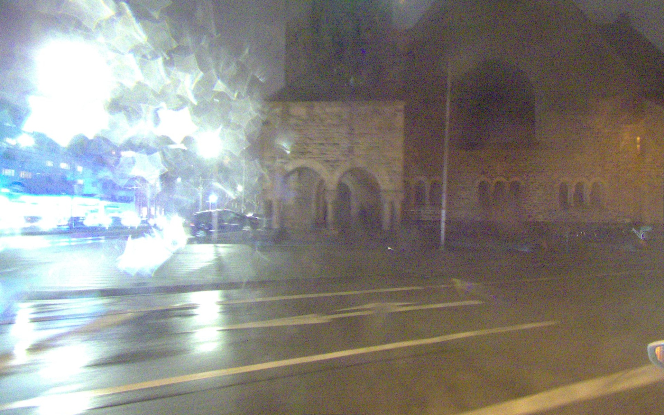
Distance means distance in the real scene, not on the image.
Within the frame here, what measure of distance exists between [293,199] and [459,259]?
1315 cm

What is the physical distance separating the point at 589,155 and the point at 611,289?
66.1 feet

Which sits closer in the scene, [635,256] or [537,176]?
[635,256]

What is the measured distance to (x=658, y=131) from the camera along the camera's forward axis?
936 inches

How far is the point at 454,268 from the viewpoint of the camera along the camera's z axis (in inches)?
390

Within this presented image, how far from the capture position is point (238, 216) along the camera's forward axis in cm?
2010

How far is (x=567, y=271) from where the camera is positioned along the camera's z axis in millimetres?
9794

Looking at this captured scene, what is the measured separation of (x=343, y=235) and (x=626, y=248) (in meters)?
14.3

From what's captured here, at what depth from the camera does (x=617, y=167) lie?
897 inches

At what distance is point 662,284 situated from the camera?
7.93 metres

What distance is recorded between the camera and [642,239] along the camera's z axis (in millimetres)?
21006

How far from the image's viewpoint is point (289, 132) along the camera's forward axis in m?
16.8

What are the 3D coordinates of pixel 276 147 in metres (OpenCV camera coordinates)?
(-2.89, -2.98, 16.83)

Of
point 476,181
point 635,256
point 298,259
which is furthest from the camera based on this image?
point 476,181

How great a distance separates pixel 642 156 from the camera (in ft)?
77.6

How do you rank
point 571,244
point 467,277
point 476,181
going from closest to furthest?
point 467,277
point 571,244
point 476,181

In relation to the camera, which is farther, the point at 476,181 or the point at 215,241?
the point at 476,181

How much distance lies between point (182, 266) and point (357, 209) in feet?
47.5

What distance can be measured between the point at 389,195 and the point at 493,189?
1091cm

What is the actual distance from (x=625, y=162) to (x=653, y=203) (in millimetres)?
3841

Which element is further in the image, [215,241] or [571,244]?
[571,244]

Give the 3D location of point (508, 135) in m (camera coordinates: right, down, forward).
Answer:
(12.15, -5.01, 23.85)

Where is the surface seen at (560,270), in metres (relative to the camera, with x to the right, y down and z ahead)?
(6.71, 1.71, 10.10)
